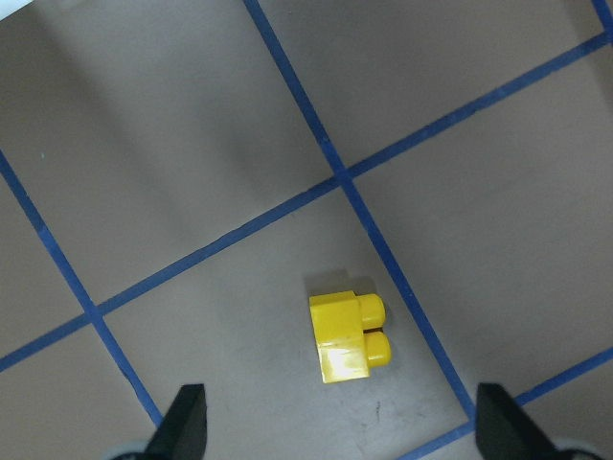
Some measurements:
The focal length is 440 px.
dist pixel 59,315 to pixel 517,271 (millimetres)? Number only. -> 383
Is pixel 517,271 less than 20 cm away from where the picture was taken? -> no
